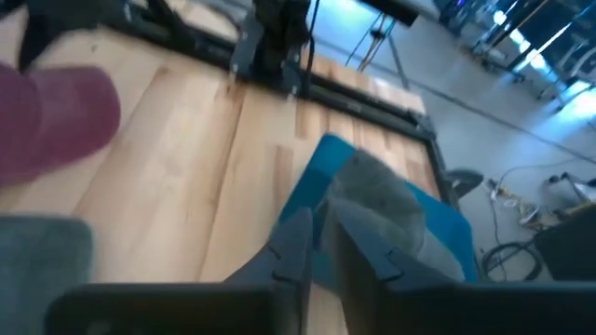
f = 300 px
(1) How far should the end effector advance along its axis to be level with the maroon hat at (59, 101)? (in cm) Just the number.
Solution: 21.7
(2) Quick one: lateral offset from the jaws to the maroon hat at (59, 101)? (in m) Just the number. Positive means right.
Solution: -0.255
